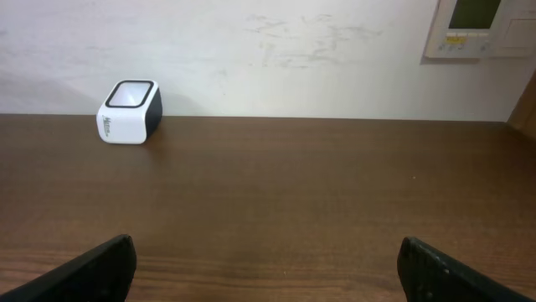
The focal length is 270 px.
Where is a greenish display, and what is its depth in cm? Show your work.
Pixel: (477, 24)
Edges: (452, 14), (495, 14)
Size in pixels = 495 − 452 = 43 px
True size ≈ 8.3 cm
Distance = focal length × true size ÷ size in pixels = 270 × 8.3 ÷ 43 = 52.1 cm
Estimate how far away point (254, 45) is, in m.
0.559
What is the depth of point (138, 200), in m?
0.372
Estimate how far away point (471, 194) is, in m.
0.398
